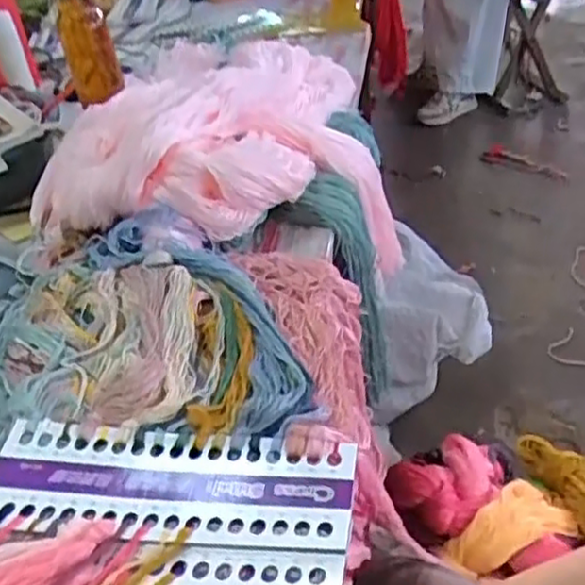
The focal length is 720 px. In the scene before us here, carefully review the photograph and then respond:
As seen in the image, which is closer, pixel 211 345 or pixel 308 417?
pixel 308 417

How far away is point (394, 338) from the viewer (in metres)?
1.099

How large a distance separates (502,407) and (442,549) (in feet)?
1.647

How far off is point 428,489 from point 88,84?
0.679 meters

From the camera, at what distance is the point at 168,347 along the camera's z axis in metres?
0.559

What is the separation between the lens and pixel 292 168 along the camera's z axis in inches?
28.25

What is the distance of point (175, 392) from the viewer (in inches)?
20.36

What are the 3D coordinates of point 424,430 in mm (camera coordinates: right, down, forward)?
(245, 257, 1345)

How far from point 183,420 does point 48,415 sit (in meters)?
0.097

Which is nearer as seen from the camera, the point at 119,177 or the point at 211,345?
the point at 211,345

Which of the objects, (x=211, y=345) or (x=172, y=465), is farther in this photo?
(x=211, y=345)

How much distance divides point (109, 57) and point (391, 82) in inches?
47.29

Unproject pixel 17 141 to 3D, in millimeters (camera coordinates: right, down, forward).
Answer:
(-317, -175, 823)

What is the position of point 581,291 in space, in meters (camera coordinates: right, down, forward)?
(0.661, -0.004, 1.631)

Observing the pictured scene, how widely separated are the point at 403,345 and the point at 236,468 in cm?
67.0

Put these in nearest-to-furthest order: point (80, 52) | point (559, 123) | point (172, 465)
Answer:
point (172, 465)
point (80, 52)
point (559, 123)

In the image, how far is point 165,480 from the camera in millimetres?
472

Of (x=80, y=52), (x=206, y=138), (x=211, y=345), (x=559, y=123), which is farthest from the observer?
(x=559, y=123)

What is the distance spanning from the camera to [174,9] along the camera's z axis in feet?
4.687

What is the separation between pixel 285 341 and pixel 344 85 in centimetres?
54.9

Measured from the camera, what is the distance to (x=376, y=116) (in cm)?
212.3

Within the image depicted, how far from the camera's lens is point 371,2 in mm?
1536

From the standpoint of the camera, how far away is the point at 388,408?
1230 millimetres
